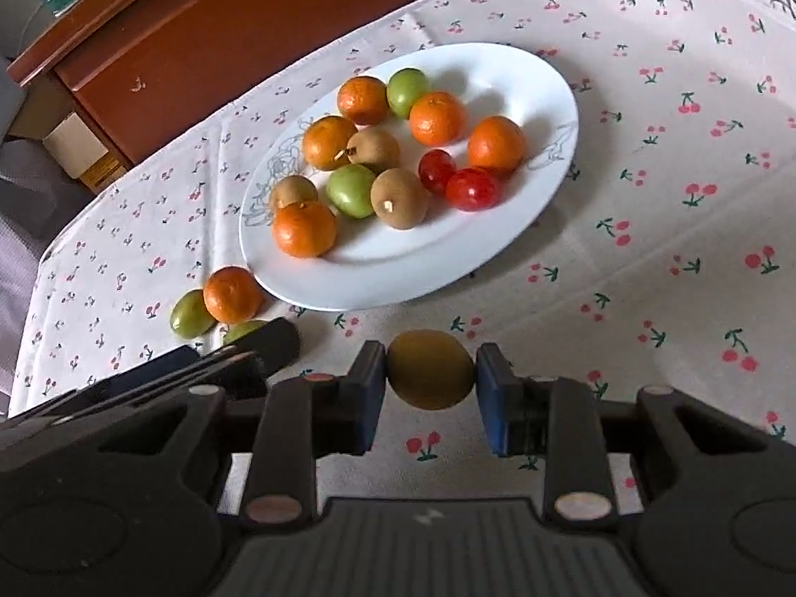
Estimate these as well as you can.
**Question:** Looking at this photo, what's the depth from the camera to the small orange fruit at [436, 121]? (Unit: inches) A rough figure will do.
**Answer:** About 11 in.

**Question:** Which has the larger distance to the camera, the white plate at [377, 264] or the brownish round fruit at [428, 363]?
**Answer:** The white plate.

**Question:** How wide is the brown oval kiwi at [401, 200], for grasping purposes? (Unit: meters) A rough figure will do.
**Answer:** About 0.03 m.

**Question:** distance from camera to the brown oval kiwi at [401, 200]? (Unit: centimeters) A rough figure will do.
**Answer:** About 25 cm.

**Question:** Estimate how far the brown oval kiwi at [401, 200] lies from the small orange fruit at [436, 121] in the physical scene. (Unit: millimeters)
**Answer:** About 56 mm.

